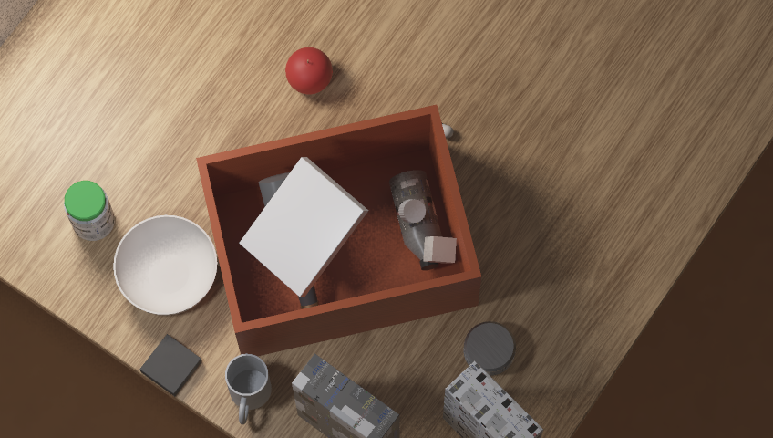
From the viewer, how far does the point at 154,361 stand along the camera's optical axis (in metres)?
3.665

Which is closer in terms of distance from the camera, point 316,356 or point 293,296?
point 316,356

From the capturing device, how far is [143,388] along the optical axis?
14.412ft

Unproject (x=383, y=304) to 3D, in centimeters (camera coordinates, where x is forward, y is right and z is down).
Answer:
(356.9, -0.5, 13.6)

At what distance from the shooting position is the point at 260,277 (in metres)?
3.726

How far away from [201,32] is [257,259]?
42.3cm

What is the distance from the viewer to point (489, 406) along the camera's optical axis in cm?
345.2

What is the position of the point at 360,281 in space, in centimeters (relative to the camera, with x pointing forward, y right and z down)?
(372.4, -4.3, 10.4)

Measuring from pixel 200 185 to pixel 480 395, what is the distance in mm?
650

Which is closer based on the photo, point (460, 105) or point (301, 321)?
point (301, 321)

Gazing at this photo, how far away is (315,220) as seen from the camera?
11.665 feet

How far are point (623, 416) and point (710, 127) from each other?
78.6cm

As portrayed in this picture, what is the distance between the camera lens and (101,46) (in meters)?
3.860

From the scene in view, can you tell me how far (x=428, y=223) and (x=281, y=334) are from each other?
31.3 centimetres

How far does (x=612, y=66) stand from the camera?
3.843 meters

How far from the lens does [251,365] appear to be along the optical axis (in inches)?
143.67

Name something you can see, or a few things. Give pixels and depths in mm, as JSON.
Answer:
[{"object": "box", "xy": [304, 226], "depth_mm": 3563}, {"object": "jar", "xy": [88, 210], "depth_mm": 3645}]
